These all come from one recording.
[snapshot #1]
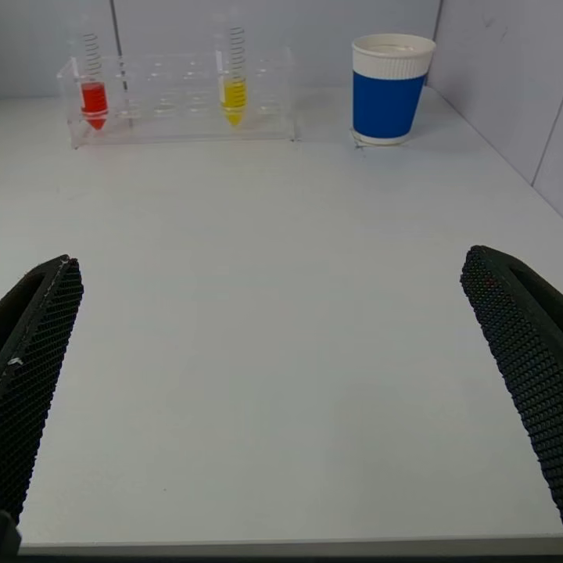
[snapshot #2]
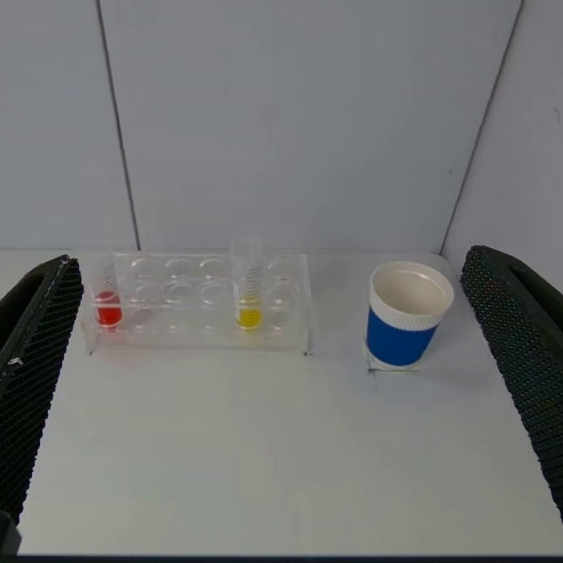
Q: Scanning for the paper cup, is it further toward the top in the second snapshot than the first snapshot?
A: no
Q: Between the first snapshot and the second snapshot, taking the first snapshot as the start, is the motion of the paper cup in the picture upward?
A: no
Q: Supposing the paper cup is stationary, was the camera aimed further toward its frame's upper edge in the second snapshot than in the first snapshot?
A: yes
